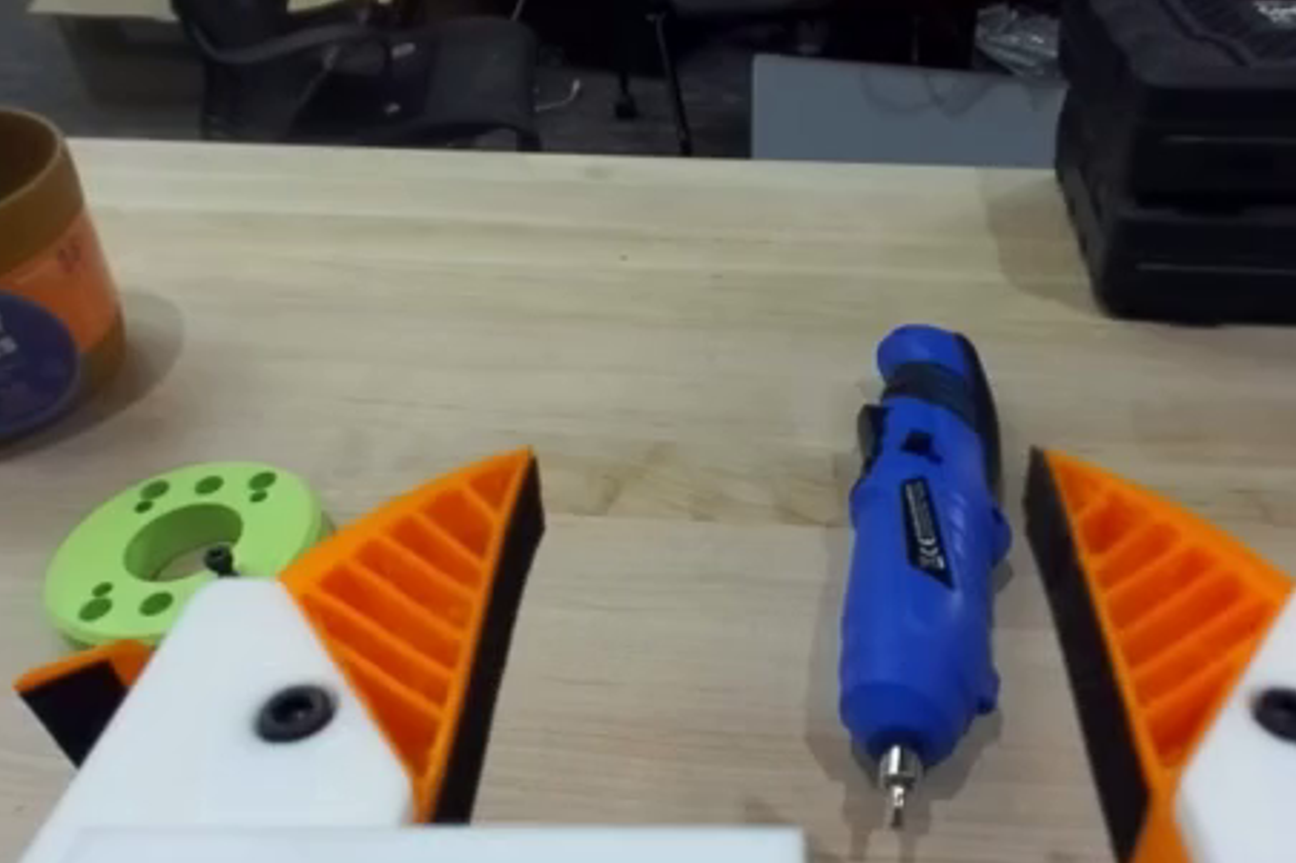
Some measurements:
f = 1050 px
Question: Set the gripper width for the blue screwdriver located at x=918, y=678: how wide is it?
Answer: The blue screwdriver located at x=918, y=678: about 4.6 centimeters.

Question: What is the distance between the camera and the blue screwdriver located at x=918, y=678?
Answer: Around 30.0 centimeters.

